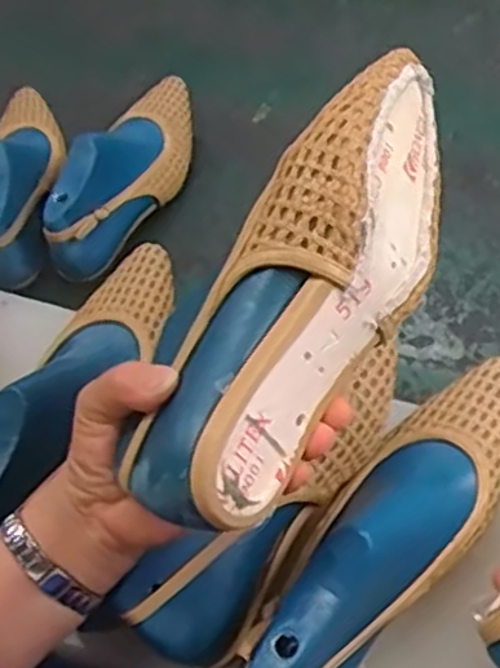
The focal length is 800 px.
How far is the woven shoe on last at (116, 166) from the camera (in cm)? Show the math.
Edges: (189, 95), (48, 247)
Real size ≈ 19.8 cm
Size in pixels = sqrt((189 - 48)^2 + (247 - 95)^2) = 207 px
Depth = focal length * real size / size in pixels = 800 * 19.8 / 207 = 76.5 cm
